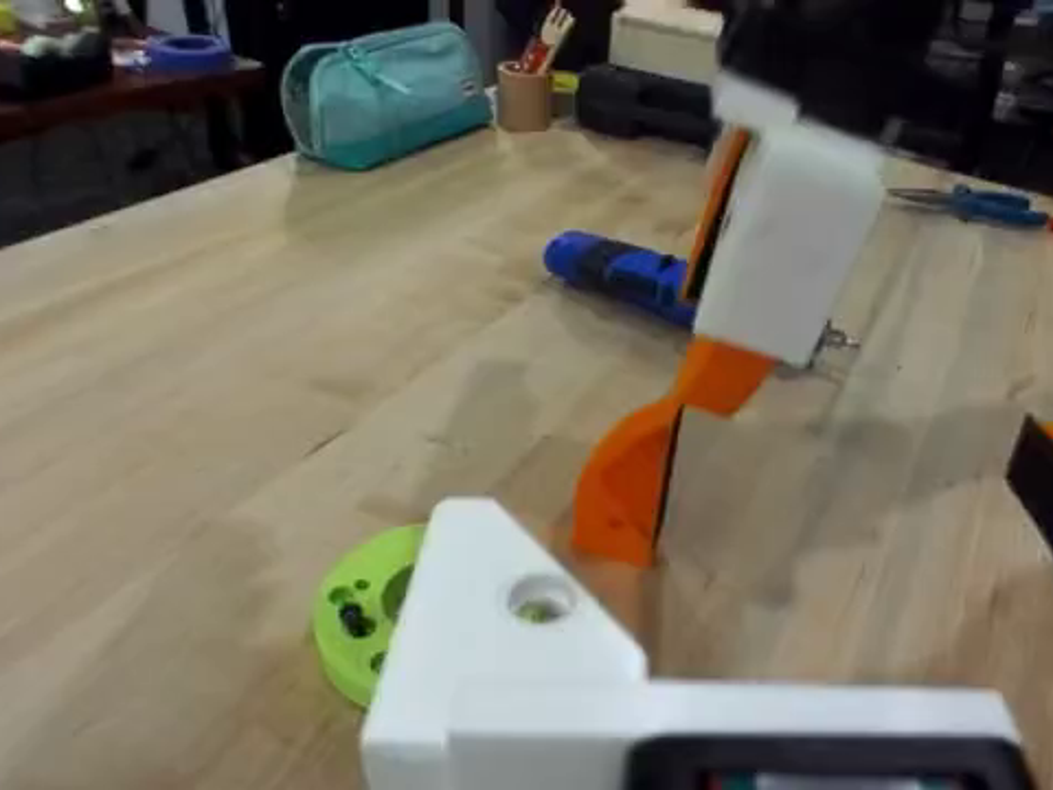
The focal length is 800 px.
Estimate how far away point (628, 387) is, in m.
0.495
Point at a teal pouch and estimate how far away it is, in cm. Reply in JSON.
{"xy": [380, 93], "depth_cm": 72.3}
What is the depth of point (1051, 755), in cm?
32.2
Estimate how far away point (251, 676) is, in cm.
31.0
